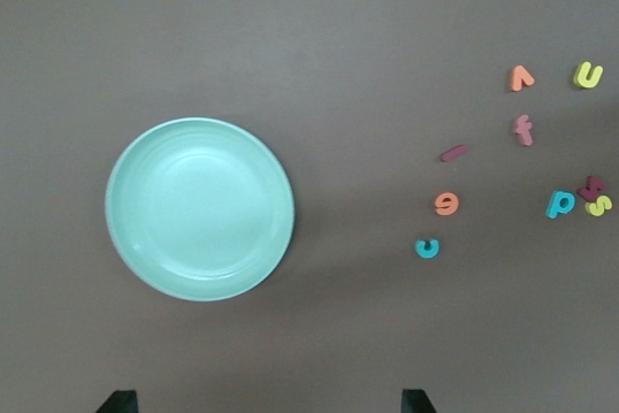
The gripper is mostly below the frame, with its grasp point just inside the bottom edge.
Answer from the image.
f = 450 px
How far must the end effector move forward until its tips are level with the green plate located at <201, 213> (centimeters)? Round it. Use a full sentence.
The remaining forward travel before the fingers are even with the green plate located at <201, 213> is 33 cm.
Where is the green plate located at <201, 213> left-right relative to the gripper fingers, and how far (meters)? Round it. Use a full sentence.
I need to move sideways to line up with the green plate located at <201, 213>, and the move is 0.10 m to the left.
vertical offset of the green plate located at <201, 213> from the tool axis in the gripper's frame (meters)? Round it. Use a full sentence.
For the arm to point straight at the green plate located at <201, 213>, its up/down shift in the gripper's frame is 0.05 m up.
